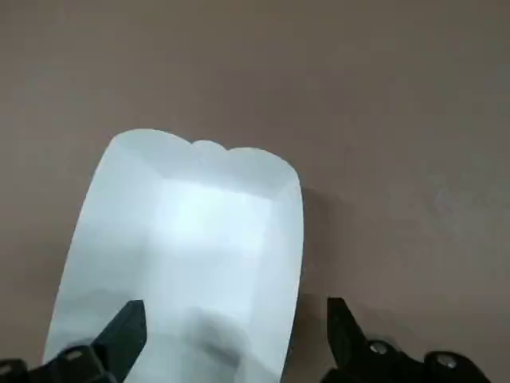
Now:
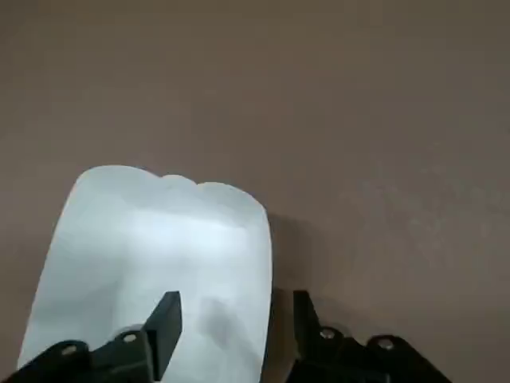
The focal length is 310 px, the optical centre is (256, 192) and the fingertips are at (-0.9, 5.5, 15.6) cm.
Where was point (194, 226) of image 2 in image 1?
[221, 199]
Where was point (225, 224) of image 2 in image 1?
[256, 196]
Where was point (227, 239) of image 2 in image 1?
[256, 216]
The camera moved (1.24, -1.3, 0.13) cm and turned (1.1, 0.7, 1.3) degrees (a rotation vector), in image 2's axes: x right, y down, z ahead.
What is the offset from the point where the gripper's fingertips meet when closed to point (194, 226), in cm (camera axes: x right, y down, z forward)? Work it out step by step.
Match in image 1: (221, 199)
Lens distortion: small
Corrected for the turn = (221, 199) rotated by (-1.1, -0.7, -1.3) degrees = (217, 206)
Disparity in x = 217 - 194 = 23 px
Pixels from centre = 217 - 256 = -39 px
Depth = (focal length · move right - pixels from centre · move ahead) / disparity = (310 · 1.24 - (-39) · 0.13) / 23 = (384.4 - (-5.07)) / 23 = 389.47 / 23 = 16.9 cm
Right of the camera = (x - centre x) · depth / focal length = (194 - 256) · 16.9 / 310 = -3.4 cm
Down from the camera = (y - centre y) · depth / focal length = (226 - 192) · 16.9 / 310 = 1.9 cm
Offset = (right, down, depth) - fingertips = (-3.4, 1.9, 16.9) - (-0.9, 5.5, 15.6) = (-2.5, -3.6, 1.3) cm
If I closed now, would that point be between the fingertips? no
